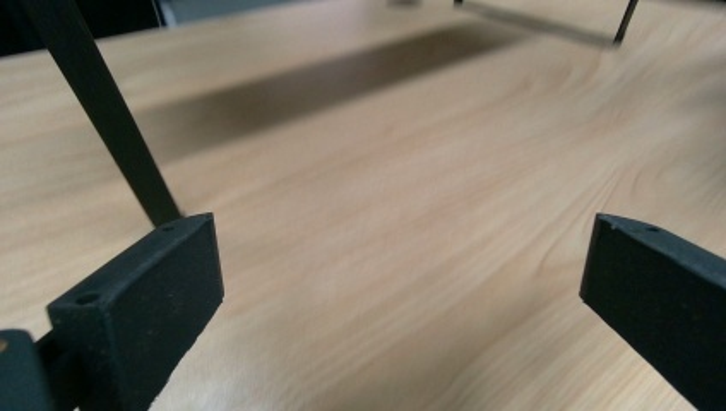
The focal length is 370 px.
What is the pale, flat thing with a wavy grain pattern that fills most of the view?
A wood-grain surface
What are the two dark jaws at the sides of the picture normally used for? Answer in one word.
Gripping
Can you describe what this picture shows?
Two black gripper fingers are held over a light wood-grain surface, with thin dark legs and blurry shadows behind them.
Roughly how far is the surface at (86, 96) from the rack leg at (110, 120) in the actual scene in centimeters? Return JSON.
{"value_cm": 1.2}
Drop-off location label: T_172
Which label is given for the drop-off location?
The drop-off location is labelled T_172.
